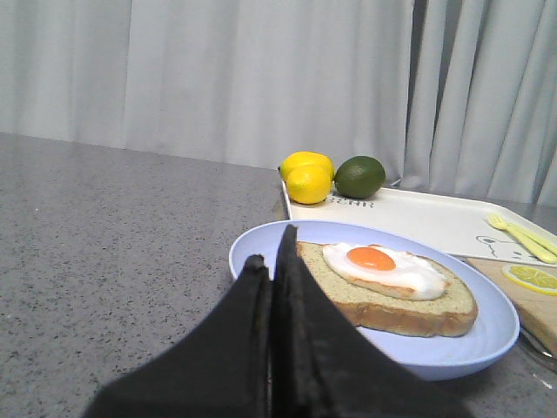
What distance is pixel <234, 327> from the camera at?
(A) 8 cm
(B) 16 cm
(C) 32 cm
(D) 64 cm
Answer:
(A)
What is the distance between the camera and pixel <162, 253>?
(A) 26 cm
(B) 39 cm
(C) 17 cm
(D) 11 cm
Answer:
(B)
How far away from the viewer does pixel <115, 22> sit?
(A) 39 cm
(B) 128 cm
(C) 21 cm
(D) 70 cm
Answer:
(D)
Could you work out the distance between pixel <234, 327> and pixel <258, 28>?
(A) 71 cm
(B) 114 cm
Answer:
(A)
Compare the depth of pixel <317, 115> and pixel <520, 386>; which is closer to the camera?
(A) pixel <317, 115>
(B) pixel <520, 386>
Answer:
(B)
